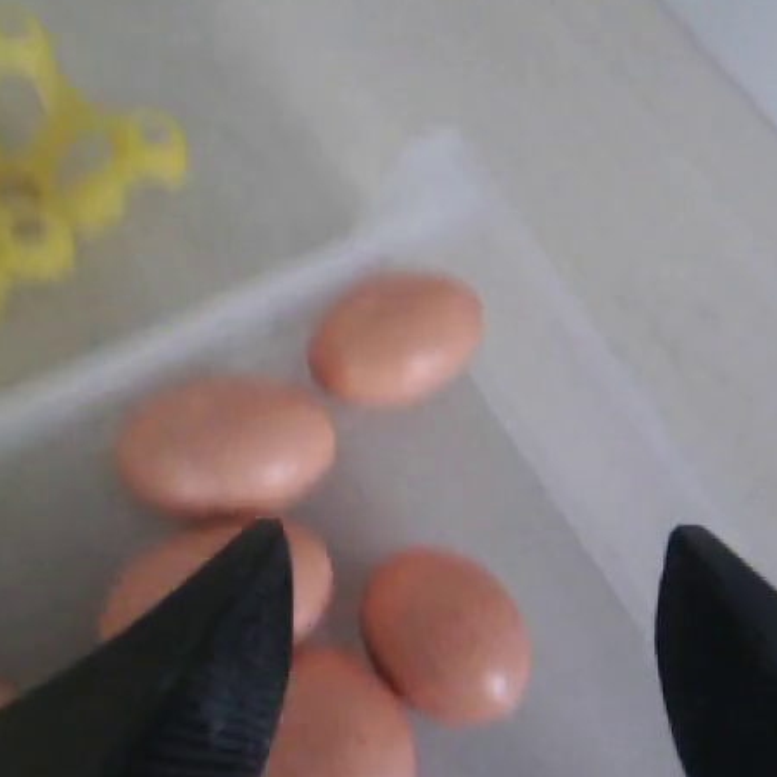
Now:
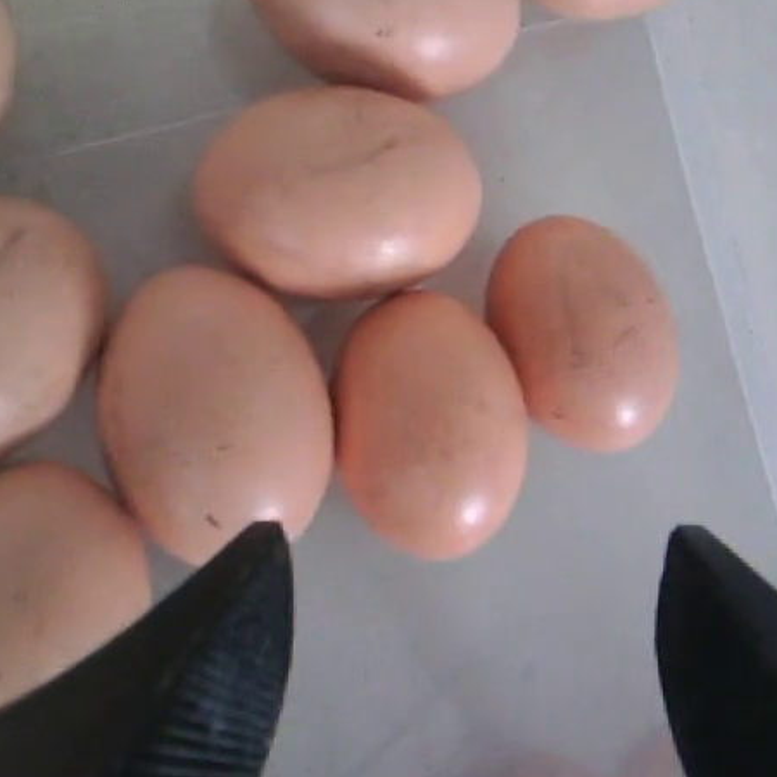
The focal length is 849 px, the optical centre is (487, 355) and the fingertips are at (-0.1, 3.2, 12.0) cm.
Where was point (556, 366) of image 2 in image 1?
[425, 674]
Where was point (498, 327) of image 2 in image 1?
[374, 653]
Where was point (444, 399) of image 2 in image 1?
[329, 743]
